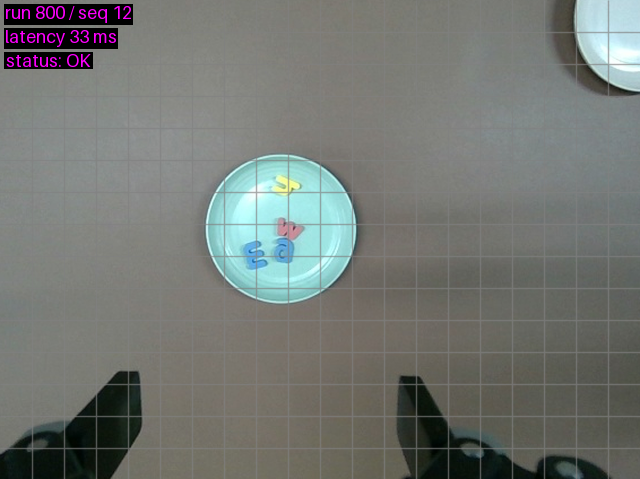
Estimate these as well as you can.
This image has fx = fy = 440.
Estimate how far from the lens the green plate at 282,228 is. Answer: 60.1 cm
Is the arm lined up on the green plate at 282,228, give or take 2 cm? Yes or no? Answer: no
